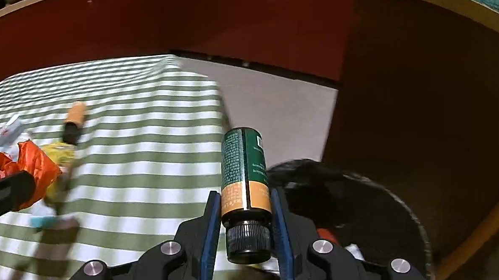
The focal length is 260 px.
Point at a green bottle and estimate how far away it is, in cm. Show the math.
Position in the image: (245, 177)
Endpoints: (220, 195), (270, 195)
Apparent size = 270 - 220 = 50 px
True size ~ 2.2 cm
Depth = focal length * true size / apparent size = 260 * 2.2 / 50 = 11.4 cm
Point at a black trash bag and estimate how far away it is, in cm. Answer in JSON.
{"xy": [346, 201], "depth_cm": 31.3}
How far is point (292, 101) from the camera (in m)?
1.530
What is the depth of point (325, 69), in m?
1.623
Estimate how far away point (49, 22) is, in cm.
99.3
